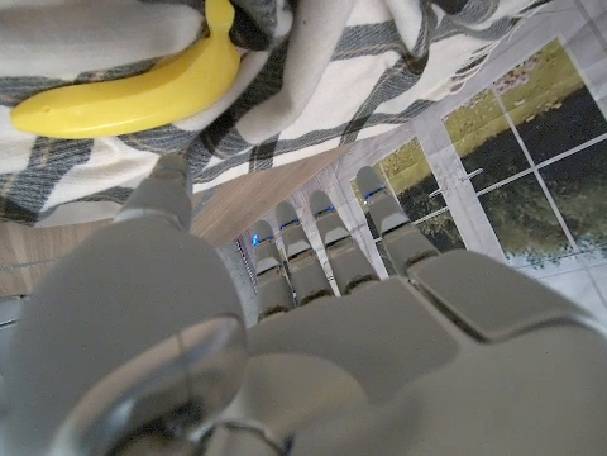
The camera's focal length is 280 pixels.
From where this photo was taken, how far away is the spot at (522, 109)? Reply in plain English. From where the picture was taken, the spot at (522, 109) is about 40.2 cm away.
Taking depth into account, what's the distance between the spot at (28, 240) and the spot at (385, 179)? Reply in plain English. As the crow flies, the spot at (28, 240) to the spot at (385, 179) is 58.2 cm.
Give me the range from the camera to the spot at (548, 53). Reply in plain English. The spot at (548, 53) is at a depth of 37.9 cm.
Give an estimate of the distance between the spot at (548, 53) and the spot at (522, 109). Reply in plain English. The estimated distance from the spot at (522, 109) to the spot at (548, 53) is 6.0 cm.
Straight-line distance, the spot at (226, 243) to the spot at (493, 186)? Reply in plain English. A straight line from the spot at (226, 243) to the spot at (493, 186) would be 72.6 cm long.
